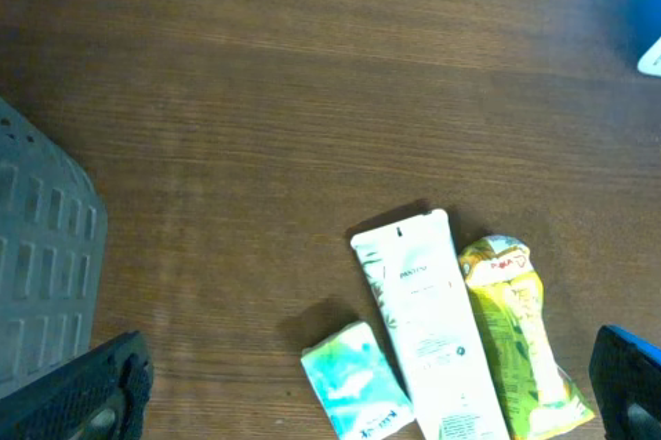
remaining fingertip advance to the small teal packet in metres? Just the number. 0.144
Estimate the vertical offset, in the gripper's frame, from the end-effector axis to the small teal packet. Answer in metres. Just the number. Use signs: + is down. 0.182
Can you confirm the grey basket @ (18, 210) lies to the right of the end effector? No
How much left-right adjustment before the fingers are lined up with the small teal packet in metres? Just the number. Count right as positive. -0.010
